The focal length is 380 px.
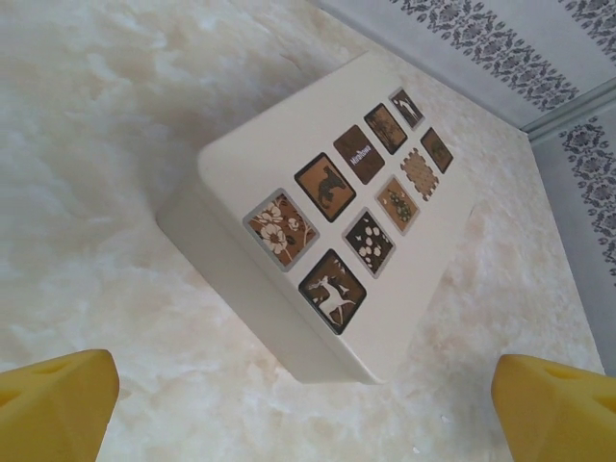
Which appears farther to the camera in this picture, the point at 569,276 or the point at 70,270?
the point at 569,276

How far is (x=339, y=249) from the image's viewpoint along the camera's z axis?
24.0 centimetres

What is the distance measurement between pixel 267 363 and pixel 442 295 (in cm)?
24.0

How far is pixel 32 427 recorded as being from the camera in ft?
0.22

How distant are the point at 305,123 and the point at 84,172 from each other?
5.95 inches

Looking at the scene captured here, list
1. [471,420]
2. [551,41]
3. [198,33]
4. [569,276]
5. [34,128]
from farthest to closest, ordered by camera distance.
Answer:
[569,276] → [551,41] → [471,420] → [198,33] → [34,128]

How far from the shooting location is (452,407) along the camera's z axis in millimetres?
377

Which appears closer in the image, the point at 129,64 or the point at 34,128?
the point at 34,128

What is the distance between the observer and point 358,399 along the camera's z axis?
12.40 inches

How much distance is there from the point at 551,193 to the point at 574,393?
0.86m

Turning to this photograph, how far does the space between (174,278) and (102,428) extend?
0.17 metres

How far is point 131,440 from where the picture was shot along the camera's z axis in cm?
21.4

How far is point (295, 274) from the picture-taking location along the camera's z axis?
0.704 ft

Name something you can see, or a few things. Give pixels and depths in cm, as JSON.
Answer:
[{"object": "deer", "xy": [332, 292], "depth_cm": 22.6}]

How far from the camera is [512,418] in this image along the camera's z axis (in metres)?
0.09

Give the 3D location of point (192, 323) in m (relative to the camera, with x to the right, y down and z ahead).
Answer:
(-0.074, 0.061, 0.257)

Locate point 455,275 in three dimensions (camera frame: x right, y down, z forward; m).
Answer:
(0.187, 0.050, 0.458)

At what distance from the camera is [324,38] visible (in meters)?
0.46
